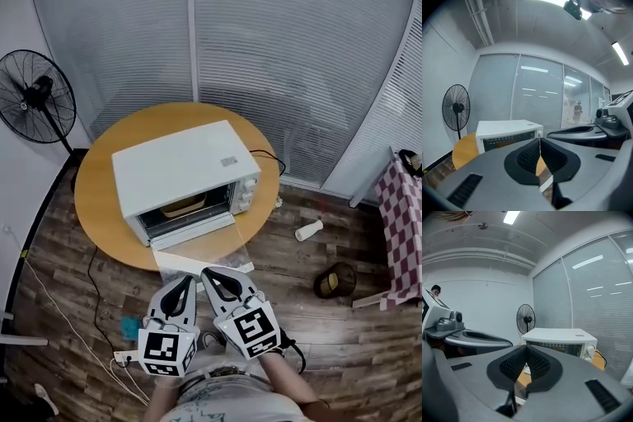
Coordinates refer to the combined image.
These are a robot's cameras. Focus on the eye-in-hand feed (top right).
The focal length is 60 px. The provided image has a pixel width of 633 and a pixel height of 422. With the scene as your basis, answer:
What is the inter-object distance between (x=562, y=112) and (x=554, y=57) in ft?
4.54

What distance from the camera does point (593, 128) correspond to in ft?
0.24

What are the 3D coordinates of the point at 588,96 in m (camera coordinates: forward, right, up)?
(1.260, 1.707, 0.265)

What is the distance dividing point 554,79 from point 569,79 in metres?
0.43

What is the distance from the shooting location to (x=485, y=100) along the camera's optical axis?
3.813 ft

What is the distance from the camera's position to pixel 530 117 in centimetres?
117.5

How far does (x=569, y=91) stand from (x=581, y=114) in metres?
0.70

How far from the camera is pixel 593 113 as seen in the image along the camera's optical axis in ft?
4.07

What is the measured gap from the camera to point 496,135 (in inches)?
10.20

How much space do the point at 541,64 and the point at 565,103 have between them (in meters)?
1.05

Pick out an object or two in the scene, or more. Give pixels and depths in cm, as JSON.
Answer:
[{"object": "microwave", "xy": [508, 134], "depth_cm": 29.4}]

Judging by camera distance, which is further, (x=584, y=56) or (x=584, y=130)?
(x=584, y=56)

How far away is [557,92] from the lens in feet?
3.98

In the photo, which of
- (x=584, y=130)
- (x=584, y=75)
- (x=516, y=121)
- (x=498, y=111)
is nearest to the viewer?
(x=584, y=130)

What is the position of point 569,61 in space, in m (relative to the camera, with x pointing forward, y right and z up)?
(1.256, 1.115, 1.251)

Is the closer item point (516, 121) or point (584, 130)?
point (584, 130)

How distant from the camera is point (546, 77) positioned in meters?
1.22

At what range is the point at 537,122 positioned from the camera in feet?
3.86
